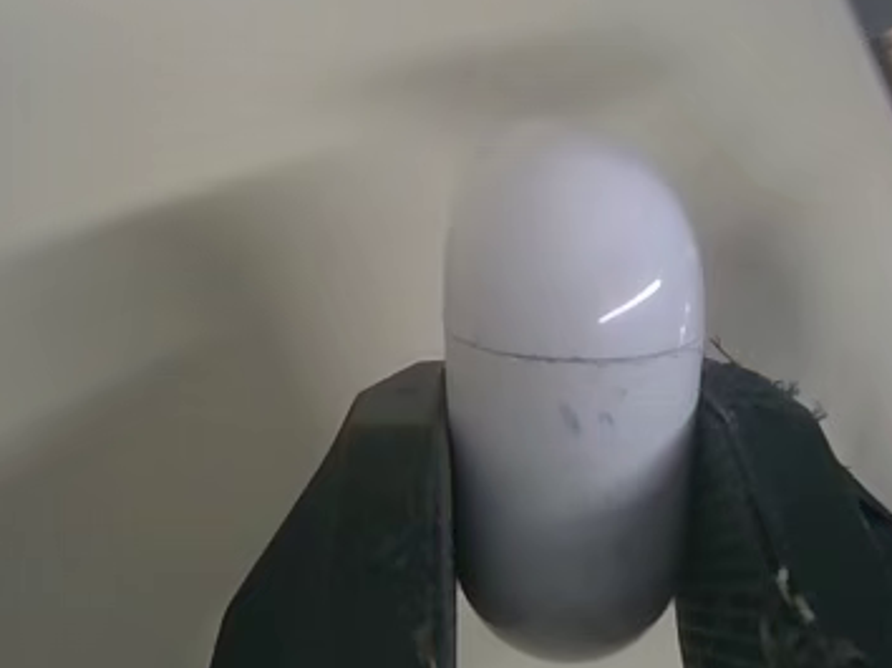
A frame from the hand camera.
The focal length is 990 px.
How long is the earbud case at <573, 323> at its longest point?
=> 1.7 in, roughly.
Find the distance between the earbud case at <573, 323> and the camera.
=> Somewhere near 2.9 in.
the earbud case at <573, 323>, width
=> 0.8 in wide.
